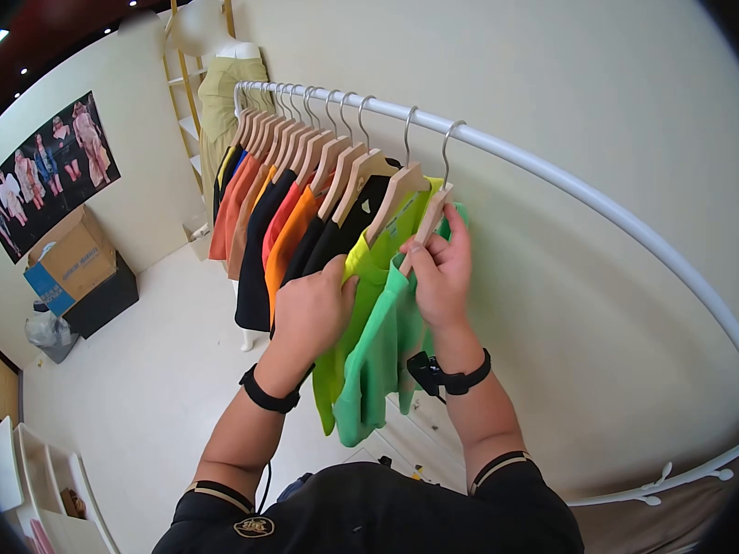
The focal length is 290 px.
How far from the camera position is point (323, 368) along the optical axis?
0.390 meters

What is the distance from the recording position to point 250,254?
1.472ft

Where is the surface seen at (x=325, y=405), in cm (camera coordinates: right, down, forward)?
(-7.1, 21.1, 42.7)

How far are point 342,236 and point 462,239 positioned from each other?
17.4cm

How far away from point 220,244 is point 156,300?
68.92 inches

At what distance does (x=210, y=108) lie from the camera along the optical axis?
88.6cm

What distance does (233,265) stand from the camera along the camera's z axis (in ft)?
1.811

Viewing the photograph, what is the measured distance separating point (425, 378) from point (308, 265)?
0.221 m

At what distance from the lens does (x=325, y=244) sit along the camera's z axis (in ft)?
1.256

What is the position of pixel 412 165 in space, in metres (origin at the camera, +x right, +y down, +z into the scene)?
(0.057, -0.146, 0.348)

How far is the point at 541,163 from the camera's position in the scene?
204 millimetres

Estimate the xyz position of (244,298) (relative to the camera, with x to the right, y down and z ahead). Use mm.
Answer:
(-242, 42, 512)

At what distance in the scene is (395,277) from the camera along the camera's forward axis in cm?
29.9

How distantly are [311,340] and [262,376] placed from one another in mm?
73

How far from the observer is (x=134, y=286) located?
1.801 meters

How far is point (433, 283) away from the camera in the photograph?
287 mm

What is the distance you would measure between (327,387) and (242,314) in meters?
0.259
